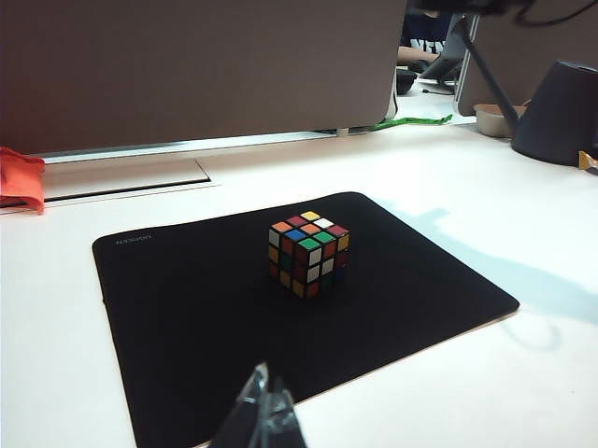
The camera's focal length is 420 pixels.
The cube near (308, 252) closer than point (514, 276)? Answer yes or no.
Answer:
yes
